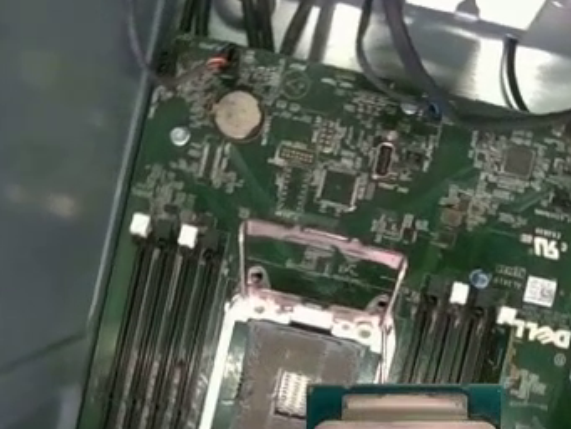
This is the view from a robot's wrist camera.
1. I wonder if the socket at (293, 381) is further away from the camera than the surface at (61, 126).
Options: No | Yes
Yes
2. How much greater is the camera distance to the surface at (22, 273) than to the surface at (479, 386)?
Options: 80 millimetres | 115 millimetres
80 millimetres
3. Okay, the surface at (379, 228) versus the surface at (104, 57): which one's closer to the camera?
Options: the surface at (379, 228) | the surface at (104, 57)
the surface at (104, 57)
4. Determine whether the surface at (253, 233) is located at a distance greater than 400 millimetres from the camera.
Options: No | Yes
No
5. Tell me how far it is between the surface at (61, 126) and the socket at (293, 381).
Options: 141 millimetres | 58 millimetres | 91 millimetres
141 millimetres
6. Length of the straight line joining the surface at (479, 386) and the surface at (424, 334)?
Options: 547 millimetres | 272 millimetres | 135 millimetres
135 millimetres
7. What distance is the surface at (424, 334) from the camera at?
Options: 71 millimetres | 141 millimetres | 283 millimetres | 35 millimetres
283 millimetres
